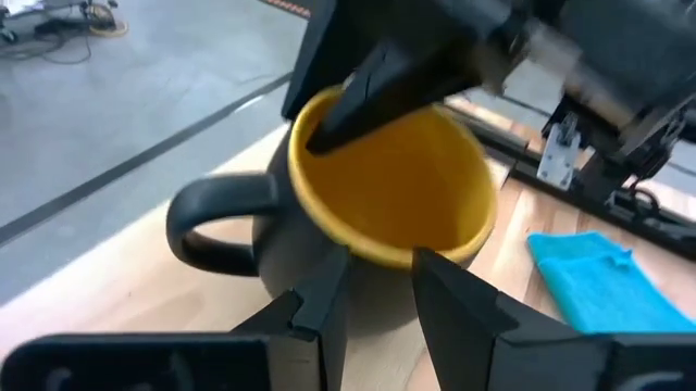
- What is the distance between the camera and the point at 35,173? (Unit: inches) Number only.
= 58.3
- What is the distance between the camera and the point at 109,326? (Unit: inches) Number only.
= 7.1
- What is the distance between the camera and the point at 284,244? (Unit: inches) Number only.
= 5.3
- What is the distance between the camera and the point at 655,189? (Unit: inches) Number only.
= 23.5
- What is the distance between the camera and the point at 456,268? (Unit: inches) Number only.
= 3.4
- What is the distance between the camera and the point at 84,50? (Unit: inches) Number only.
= 89.4
